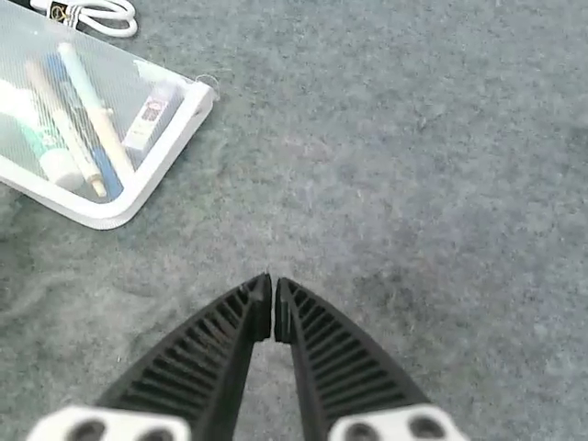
- pixel (363, 386) z distance from camera: 0.088 m
- the pouch at (101, 218) to pixel (560, 258) straight line: 0.322 m
- depth reading for pixel (405, 268): 0.287 m
- the pouch at (101, 218) depth value: 0.274 m
- pixel (457, 96) depth estimate: 0.366 m
- pixel (236, 149) depth: 0.319 m
- pixel (405, 268) / pixel (236, 149) distance: 0.154 m
